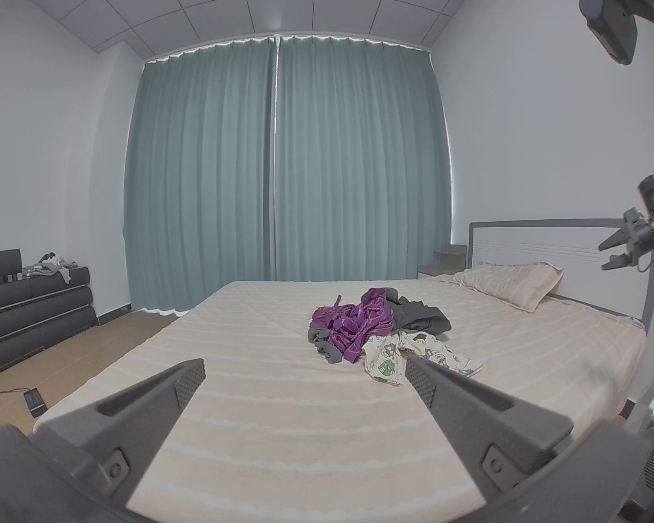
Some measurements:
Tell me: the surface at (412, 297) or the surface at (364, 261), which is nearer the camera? surface at (412, 297)
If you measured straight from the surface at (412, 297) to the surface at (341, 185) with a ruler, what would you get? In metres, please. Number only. 1.14
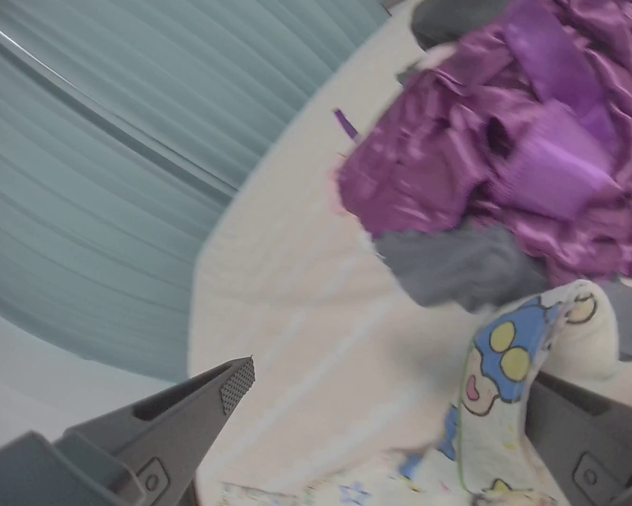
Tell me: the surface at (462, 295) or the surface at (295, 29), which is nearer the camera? surface at (462, 295)
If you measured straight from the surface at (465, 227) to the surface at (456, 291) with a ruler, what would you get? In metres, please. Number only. 0.04
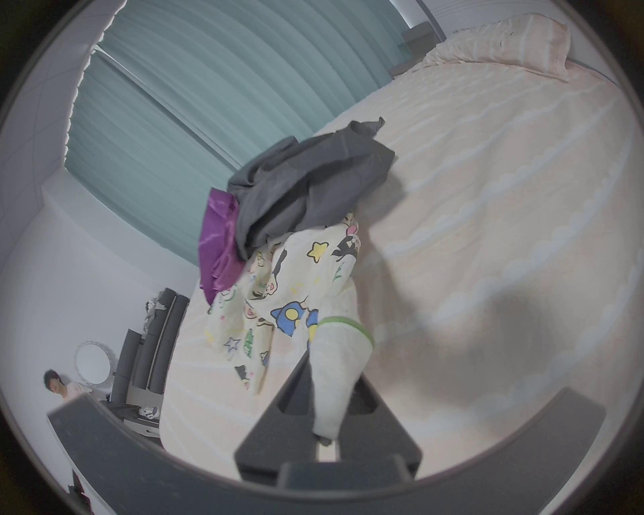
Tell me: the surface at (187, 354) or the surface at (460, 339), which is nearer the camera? surface at (460, 339)
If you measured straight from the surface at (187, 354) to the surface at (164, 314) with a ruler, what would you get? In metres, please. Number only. 1.81
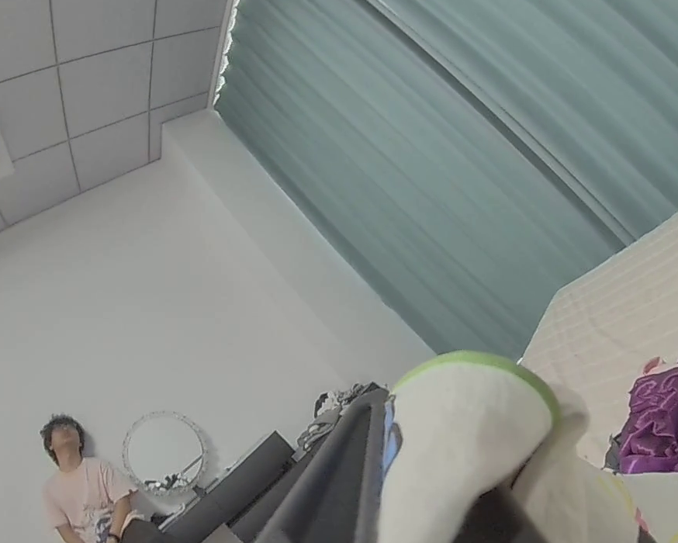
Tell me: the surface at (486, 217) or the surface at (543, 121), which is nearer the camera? surface at (543, 121)
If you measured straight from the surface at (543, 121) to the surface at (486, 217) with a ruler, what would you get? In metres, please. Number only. 0.60
